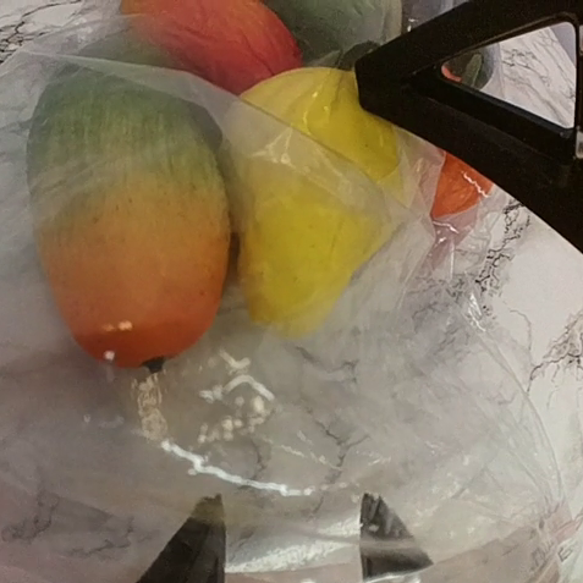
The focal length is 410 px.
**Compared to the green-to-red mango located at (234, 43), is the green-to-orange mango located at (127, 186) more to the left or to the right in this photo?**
Left

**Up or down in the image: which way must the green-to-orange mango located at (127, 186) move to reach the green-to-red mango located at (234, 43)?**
Up

